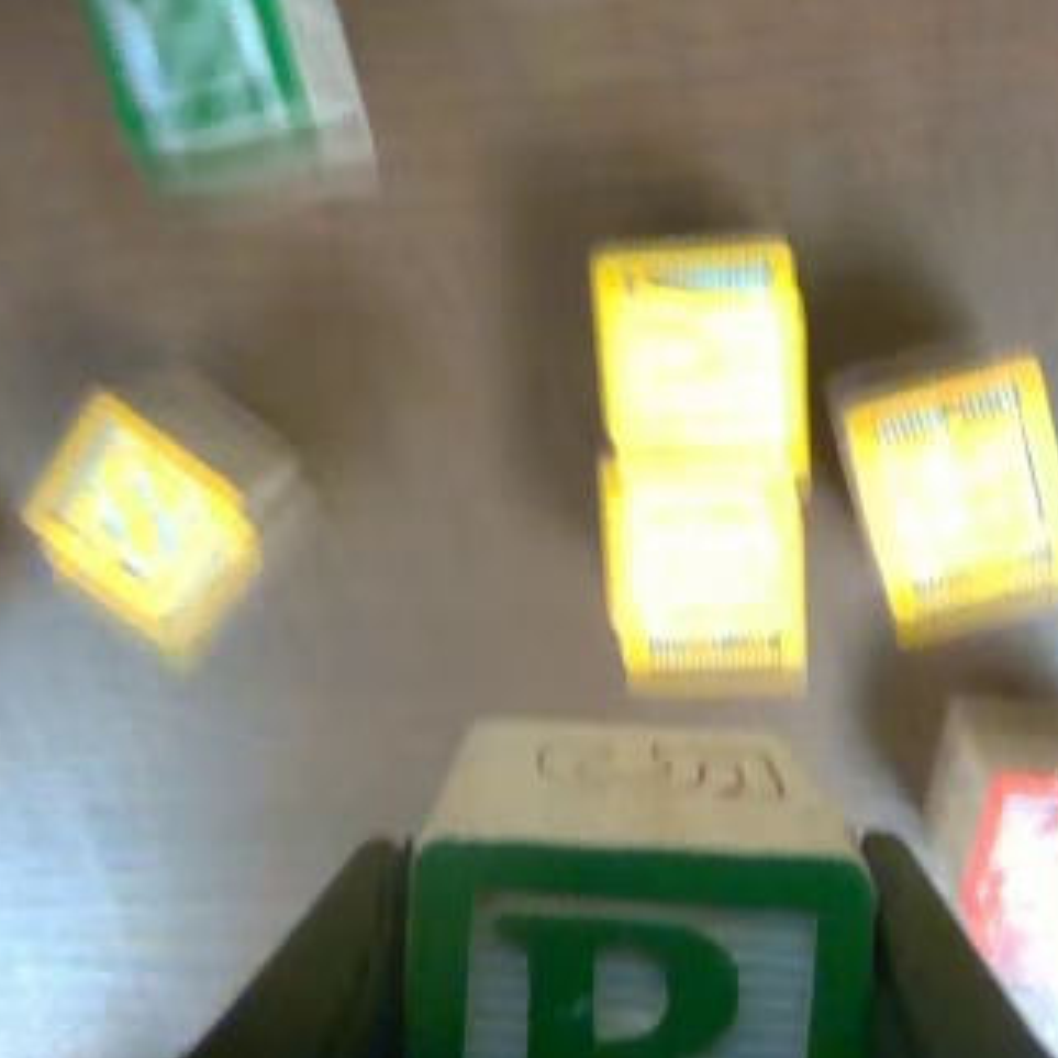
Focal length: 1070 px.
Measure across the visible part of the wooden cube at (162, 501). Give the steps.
Real size: about 4.5 cm
Edges: (91, 594), (236, 406)
Size in pixels = sqrt((236 - 91)^2 + (594 - 406)^2) = 237 px
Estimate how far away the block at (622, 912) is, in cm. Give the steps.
Real size: about 3.1 cm
Edges: (410, 912), (871, 912)
Size in pixels = 871 - 410 = 461 px
Depth = focal length * real size / size in pixels = 1070 * 3.1 / 461 = 7.2 cm
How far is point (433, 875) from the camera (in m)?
0.072
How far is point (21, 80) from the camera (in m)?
0.200
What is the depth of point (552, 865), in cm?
7.2
